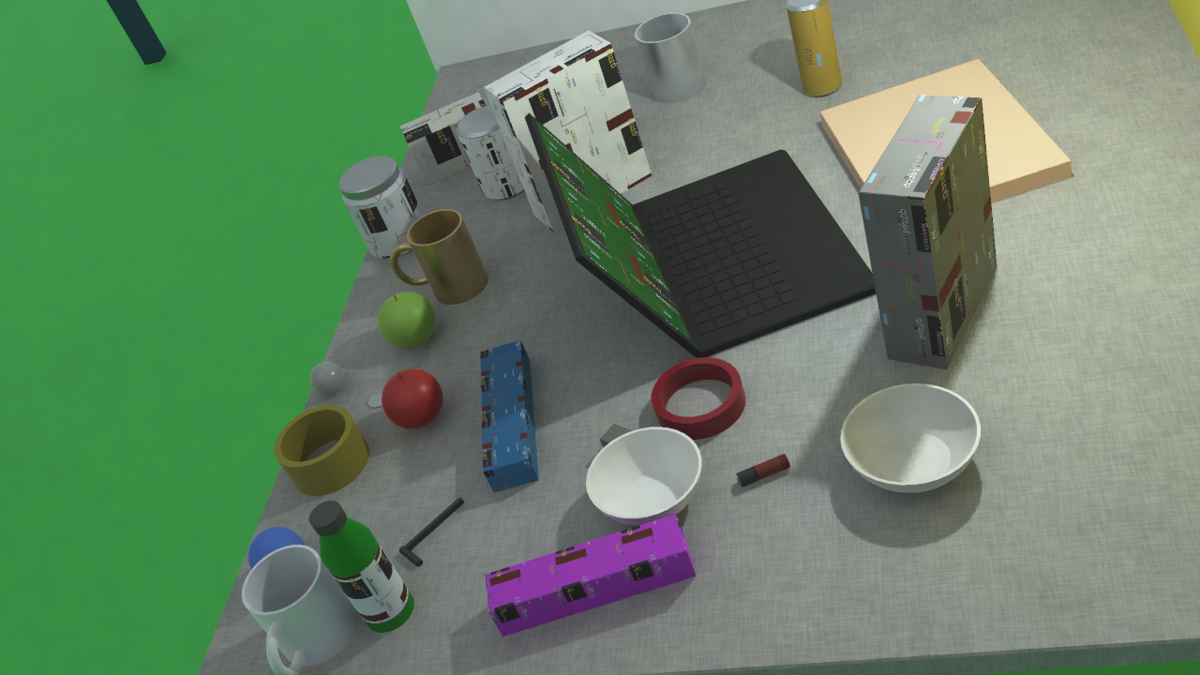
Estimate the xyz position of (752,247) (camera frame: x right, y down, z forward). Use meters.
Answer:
(0.176, -0.104, 1.371)

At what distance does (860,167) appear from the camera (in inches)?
55.38

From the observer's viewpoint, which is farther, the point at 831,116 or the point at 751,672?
the point at 831,116

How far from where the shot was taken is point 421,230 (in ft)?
4.828

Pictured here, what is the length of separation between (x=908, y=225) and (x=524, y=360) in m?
0.462

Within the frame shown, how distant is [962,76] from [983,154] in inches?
14.92

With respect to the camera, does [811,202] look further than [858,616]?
Yes

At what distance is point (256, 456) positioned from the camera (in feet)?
8.365

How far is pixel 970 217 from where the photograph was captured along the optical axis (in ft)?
3.758

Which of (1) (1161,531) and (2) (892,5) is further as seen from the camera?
(2) (892,5)

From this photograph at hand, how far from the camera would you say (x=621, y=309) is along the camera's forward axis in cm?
137.5

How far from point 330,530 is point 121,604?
1514mm

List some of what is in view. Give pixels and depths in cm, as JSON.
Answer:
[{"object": "jar", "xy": [380, 203], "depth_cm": 153.2}, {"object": "can", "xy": [815, 46], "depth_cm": 153.5}]

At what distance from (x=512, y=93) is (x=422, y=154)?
30.6 centimetres

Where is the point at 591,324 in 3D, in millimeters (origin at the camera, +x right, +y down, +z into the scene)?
(-10, -15, 1370)

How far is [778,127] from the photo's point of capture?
61.51 inches

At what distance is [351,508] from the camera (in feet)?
4.125

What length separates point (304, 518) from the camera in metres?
1.266
